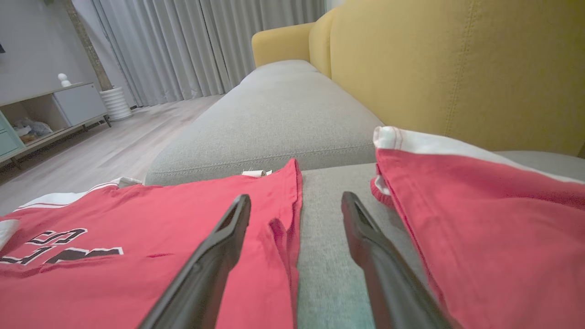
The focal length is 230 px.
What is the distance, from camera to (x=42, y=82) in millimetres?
2042

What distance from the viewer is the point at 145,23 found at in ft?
9.383

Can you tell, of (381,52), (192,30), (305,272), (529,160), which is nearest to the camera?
(305,272)

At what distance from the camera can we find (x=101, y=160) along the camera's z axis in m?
1.582

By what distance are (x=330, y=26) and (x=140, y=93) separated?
3211mm

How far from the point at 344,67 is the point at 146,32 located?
3281mm

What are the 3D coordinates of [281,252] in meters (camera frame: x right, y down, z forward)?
(-0.007, 0.048, 0.154)

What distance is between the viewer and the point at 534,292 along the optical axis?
90 millimetres

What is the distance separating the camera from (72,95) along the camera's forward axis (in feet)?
6.667

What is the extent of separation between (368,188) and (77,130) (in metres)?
3.338

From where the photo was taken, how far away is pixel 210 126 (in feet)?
1.827

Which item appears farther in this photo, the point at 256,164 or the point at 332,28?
the point at 332,28

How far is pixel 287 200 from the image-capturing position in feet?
0.702

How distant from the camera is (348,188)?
236 mm

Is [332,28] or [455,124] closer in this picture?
[455,124]

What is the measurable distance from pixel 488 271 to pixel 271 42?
2.659 meters

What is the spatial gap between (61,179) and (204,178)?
63.97 inches

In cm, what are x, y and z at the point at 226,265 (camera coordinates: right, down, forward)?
(-2.3, 2.9, 7.9)

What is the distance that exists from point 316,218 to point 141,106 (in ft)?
13.423

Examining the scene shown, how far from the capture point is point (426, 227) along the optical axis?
11.3cm

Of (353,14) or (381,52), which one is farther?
(353,14)

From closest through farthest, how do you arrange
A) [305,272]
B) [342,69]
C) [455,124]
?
[305,272], [455,124], [342,69]

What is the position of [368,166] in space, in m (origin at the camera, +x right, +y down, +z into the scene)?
(0.102, -0.022, 0.304)
